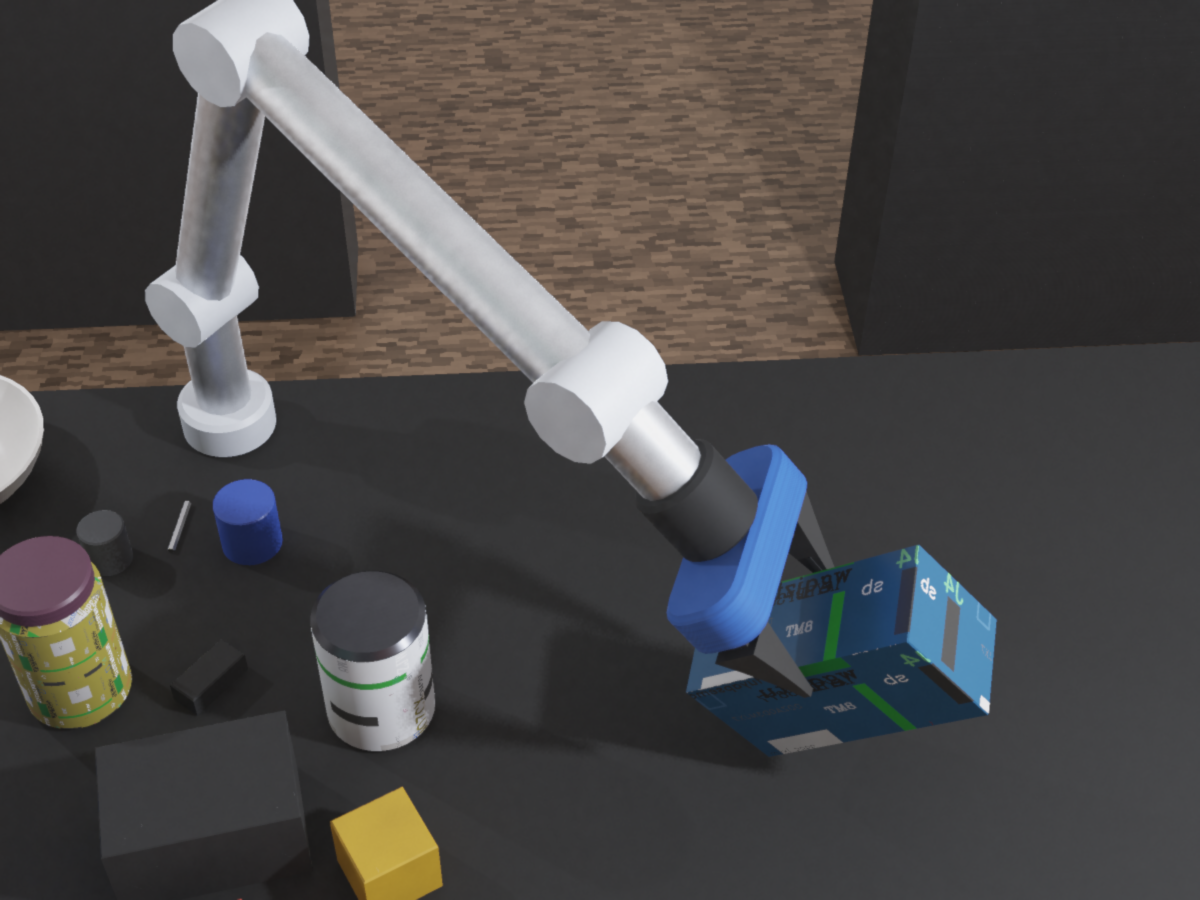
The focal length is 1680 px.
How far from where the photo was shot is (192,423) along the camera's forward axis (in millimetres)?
1300

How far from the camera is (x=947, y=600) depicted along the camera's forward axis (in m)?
1.00

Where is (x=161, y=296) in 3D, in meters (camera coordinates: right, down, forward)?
(-0.317, -0.111, 1.216)

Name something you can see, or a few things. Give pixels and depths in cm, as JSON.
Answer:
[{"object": "can", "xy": [374, 660], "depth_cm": 105.8}, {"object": "jar", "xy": [61, 633], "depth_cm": 106.8}]

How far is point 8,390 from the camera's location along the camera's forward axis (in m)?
1.32

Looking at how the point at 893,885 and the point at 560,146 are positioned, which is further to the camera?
the point at 560,146

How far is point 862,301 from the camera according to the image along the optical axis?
99.07 inches

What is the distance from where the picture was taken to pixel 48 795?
1109 mm

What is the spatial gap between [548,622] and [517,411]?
0.22 m

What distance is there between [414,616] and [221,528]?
220mm

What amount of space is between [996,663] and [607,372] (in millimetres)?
437

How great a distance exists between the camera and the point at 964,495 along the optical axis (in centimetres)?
130.3

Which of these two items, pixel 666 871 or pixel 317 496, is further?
pixel 317 496

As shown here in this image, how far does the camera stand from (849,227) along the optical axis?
2584 mm

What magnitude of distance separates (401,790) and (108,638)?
0.740 ft

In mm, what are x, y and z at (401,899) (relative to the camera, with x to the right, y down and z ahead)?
(-124, 281, 1050)

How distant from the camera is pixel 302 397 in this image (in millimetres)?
1367

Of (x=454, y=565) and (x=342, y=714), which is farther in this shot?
(x=454, y=565)
